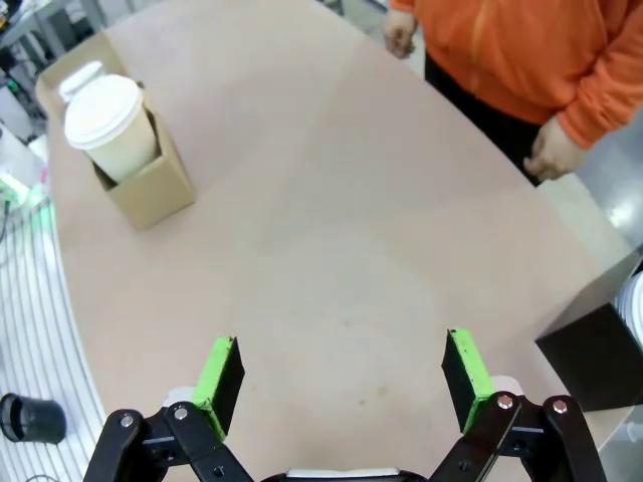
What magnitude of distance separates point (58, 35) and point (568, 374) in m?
2.562

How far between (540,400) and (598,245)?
1.424m

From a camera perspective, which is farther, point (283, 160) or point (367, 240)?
point (283, 160)

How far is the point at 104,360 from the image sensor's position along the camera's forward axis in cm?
36.7

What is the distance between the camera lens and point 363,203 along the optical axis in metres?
0.430

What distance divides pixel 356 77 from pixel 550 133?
0.305 metres

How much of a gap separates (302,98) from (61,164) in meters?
0.425

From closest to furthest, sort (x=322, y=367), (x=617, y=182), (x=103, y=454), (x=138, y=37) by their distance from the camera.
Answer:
(x=103, y=454) < (x=322, y=367) < (x=138, y=37) < (x=617, y=182)

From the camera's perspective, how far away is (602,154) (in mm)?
1514

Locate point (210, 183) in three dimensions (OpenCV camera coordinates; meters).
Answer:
(-0.145, -0.085, 0.457)

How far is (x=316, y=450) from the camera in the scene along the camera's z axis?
0.321m

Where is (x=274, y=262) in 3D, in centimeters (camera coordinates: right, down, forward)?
(-5.3, 1.6, 40.5)

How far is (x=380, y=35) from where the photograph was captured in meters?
2.027

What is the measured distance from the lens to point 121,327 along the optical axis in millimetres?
383

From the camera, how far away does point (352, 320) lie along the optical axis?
0.373 m

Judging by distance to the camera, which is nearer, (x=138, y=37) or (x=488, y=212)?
(x=488, y=212)

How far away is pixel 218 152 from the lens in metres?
0.479

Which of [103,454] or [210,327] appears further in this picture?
[210,327]

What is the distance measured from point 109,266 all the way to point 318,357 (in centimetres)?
29.1

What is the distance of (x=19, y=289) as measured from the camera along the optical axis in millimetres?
570

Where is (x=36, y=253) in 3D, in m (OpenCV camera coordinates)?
(-0.598, 0.011, 0.602)

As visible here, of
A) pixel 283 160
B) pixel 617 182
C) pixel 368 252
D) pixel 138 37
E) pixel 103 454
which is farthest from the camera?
pixel 617 182

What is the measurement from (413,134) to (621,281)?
12.81 inches
